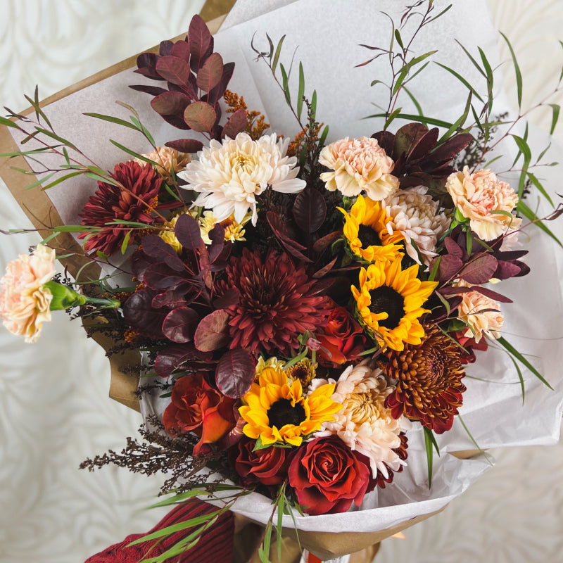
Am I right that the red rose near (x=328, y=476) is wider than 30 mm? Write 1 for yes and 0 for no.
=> 1
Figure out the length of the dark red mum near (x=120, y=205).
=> I'd say 96 mm.
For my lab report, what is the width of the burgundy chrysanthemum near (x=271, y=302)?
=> I'd estimate 87 mm.
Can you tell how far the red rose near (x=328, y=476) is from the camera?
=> Around 638 mm.
